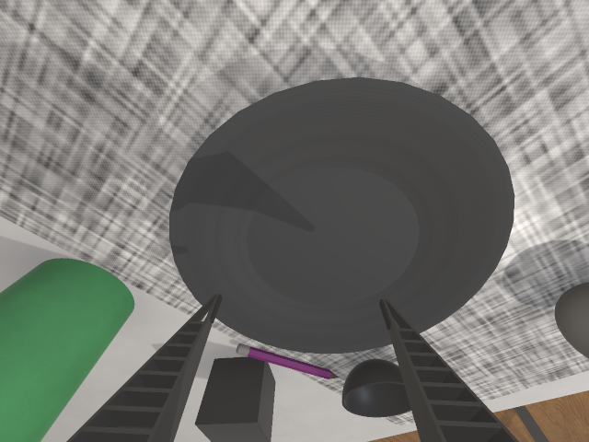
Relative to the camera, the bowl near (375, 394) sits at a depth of 0.282 metres.
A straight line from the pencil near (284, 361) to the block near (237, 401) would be 0.059 metres long.
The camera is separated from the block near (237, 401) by 0.233 metres.
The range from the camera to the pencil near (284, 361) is 0.262 metres.
